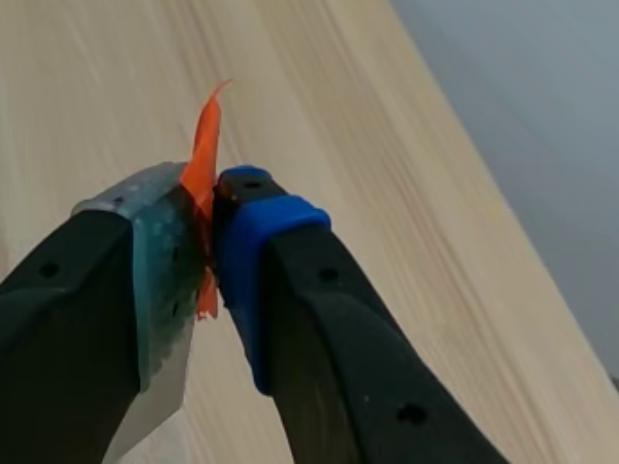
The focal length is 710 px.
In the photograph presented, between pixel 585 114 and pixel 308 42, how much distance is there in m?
0.46

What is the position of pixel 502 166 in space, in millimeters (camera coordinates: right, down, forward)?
(278, -96, 1026)

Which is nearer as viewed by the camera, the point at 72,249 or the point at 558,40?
the point at 72,249

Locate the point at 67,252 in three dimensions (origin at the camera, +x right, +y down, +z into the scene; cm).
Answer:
(-3.2, 0.3, 9.3)

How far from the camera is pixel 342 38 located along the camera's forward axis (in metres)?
0.65

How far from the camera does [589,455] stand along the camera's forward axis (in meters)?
0.50

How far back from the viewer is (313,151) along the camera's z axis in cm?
56.6

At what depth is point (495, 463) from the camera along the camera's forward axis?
0.209ft

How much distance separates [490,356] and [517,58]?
0.49 m

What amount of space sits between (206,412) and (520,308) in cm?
25.9

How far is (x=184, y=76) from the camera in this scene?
1.843 ft

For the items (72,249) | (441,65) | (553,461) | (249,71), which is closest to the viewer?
(72,249)

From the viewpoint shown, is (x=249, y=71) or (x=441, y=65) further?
(x=441, y=65)

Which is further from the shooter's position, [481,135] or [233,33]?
[481,135]

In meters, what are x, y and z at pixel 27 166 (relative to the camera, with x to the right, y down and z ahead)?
(-0.194, -0.045, 0.474)

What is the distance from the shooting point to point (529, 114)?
3.075ft

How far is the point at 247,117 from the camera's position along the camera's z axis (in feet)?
1.84

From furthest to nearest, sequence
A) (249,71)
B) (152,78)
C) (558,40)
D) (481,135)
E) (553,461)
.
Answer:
(481,135) → (558,40) → (249,71) → (152,78) → (553,461)

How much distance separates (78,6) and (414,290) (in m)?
0.35

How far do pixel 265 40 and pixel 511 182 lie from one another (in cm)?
55.7

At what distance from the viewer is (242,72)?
585mm

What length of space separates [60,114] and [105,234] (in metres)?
0.44

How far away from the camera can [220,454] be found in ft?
1.38
